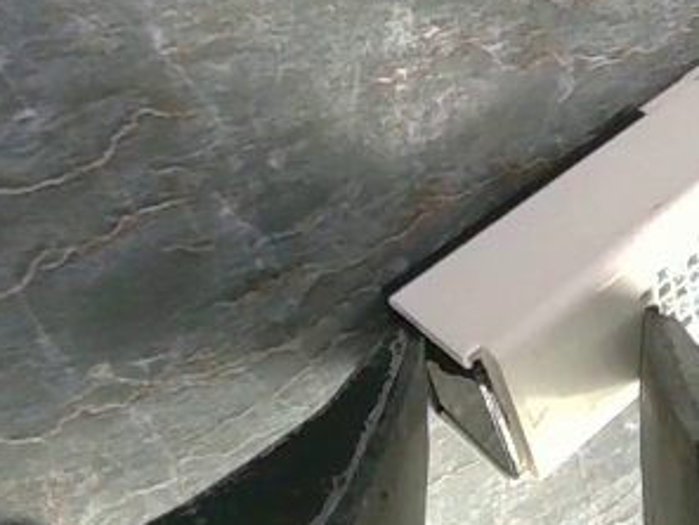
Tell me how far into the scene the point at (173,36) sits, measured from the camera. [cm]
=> 11.6 cm from the camera.
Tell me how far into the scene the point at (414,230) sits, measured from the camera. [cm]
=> 14.6 cm from the camera.
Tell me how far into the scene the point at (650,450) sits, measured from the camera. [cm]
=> 13.5 cm from the camera.
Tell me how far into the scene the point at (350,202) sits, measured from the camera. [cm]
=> 13.9 cm from the camera.
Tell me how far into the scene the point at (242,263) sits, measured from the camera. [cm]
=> 13.4 cm from the camera.
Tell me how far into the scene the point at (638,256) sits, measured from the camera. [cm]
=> 13.6 cm from the camera.
